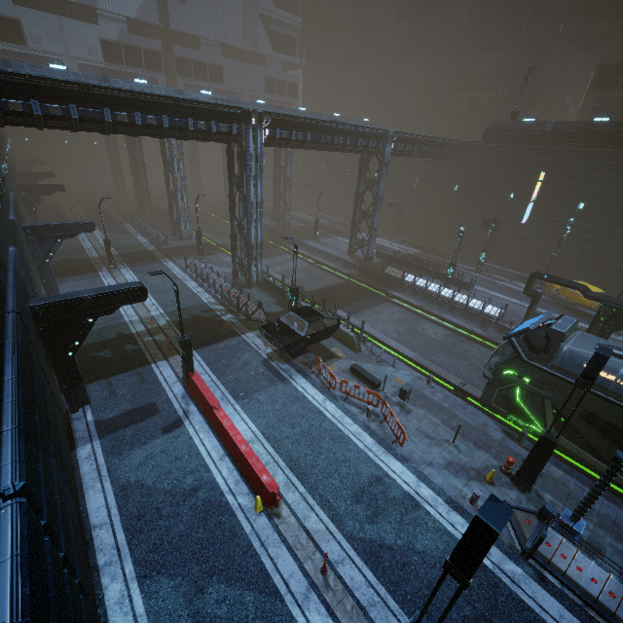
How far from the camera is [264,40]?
178ft

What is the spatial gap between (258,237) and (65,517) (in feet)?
64.0

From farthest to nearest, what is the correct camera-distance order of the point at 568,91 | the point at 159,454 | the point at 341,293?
the point at 568,91
the point at 341,293
the point at 159,454

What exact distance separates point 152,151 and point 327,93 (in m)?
46.0

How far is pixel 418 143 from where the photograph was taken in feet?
99.7

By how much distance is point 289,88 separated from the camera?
200 feet

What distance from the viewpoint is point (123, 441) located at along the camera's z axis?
11.7 m

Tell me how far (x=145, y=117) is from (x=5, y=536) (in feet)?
60.2

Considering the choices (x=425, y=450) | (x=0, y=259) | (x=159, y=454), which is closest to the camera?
(x=0, y=259)

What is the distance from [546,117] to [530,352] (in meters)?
53.3

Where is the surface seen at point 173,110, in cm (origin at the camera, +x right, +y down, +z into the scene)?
(-732, -1068, 1655)

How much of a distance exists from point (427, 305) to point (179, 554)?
23.2m

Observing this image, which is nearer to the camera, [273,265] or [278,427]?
[278,427]

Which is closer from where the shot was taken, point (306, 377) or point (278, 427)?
point (278, 427)

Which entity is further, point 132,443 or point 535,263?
point 535,263

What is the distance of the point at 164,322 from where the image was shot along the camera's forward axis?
19.3 meters

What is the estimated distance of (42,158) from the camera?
66.8 m

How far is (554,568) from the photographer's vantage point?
8.90 m

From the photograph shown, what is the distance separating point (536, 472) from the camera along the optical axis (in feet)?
35.0

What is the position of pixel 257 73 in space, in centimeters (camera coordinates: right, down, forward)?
(-969, -4269, 5588)

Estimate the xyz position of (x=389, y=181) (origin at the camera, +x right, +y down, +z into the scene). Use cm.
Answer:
(1088, -1804, 4325)

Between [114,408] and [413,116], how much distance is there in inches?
2385

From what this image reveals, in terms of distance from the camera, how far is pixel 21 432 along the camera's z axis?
5.05 m
